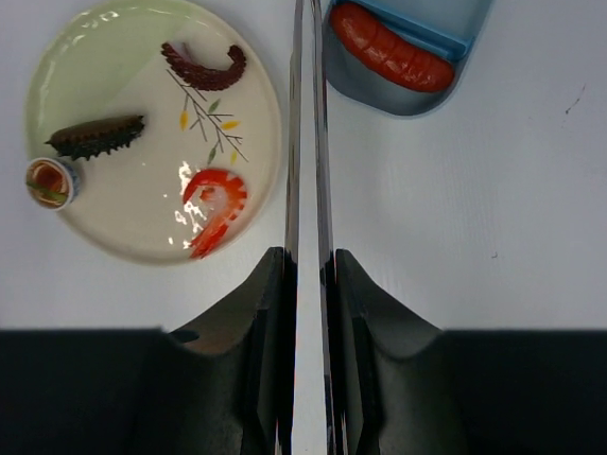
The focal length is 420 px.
Query: If the robot grabbed the red shrimp at 212,179 when it meant to grab the red sausage at 406,65, did it err to the left or right? Return JSON.
Result: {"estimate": "left"}
Query: If the left and right halves of the photo were swapped, would the red sausage at 406,65 end up in the left half? Return JSON.
Result: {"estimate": "yes"}
Query: If you had to point to where the plate at 104,68 isn't, would you point right or left of centre? Return JSON.
Result: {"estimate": "right"}
